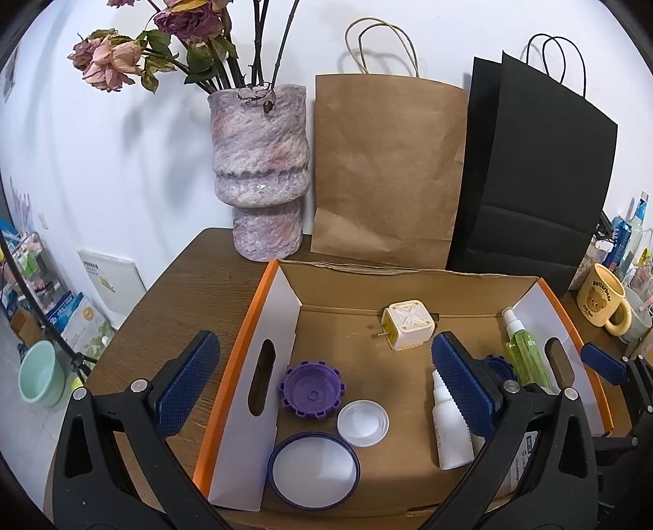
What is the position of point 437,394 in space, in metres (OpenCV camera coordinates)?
(0.097, 0.118, 0.178)

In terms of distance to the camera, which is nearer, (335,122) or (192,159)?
(335,122)

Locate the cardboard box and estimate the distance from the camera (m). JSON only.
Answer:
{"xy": [241, 347], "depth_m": 0.160}

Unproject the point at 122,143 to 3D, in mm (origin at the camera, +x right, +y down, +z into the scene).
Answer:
(-449, -256, 379)

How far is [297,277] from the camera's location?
0.850 ft

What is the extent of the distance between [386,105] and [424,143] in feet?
0.222

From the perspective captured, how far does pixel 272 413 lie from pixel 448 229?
30.9 cm

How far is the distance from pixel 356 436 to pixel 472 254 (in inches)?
10.34

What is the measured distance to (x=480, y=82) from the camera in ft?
0.706

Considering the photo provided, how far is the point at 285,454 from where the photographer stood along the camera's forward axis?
5.93 inches

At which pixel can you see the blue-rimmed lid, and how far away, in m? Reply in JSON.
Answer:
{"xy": [313, 469], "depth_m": 0.142}

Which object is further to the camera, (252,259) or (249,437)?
(252,259)

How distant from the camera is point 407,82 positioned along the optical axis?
24.0 centimetres

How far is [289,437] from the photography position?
16.2 centimetres

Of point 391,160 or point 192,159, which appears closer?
point 391,160

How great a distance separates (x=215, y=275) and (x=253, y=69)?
10.65 inches

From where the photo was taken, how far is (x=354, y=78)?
25.7 cm

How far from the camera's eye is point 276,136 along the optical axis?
252 millimetres

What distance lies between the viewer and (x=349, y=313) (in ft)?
0.917
